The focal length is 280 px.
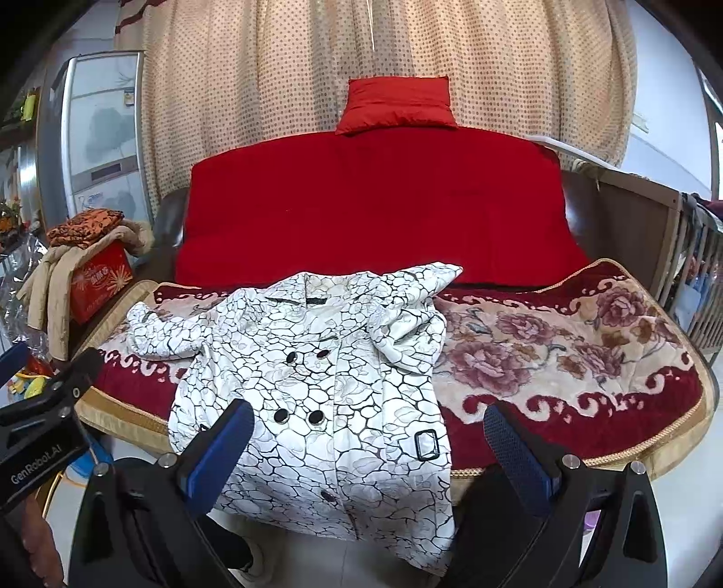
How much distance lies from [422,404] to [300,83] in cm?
121.7

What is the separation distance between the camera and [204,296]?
0.739m

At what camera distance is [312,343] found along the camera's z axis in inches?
19.39

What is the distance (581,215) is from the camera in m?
0.702

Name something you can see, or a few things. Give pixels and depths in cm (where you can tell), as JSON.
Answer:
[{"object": "wooden rail", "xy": [695, 253]}, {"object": "floral blanket", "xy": [565, 344], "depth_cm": 45.9}]

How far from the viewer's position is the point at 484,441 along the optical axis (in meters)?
0.327

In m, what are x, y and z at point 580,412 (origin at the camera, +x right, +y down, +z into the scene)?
(0.336, 0.150, 0.323)

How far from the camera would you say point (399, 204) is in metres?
0.762

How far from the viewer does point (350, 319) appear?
52.1 cm

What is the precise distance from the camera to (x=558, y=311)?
0.585 m

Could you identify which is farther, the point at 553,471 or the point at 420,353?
the point at 420,353

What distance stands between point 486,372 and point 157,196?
162.3cm

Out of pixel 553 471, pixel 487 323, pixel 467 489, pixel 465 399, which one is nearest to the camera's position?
pixel 553 471

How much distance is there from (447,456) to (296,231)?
72.2 cm

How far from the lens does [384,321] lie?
37.9 cm

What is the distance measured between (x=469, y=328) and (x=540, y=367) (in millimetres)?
163

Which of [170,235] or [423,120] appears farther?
[170,235]

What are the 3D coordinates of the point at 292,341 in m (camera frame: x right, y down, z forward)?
(-0.140, 0.046, 0.511)
